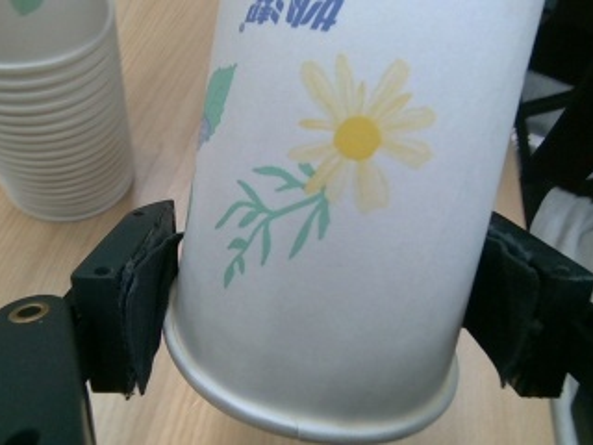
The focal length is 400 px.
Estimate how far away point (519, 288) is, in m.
0.07
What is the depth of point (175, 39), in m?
0.32
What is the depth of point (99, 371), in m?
0.07
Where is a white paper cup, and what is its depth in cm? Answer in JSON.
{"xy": [364, 93], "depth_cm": 6.2}
